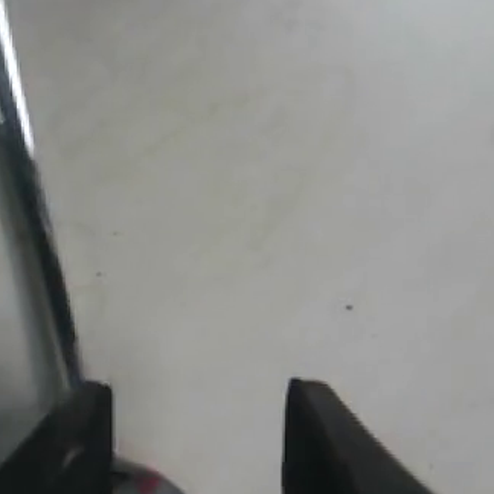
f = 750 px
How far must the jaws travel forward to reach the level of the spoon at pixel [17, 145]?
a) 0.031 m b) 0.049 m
a
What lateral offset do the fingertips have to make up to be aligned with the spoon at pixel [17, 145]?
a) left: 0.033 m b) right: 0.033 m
a
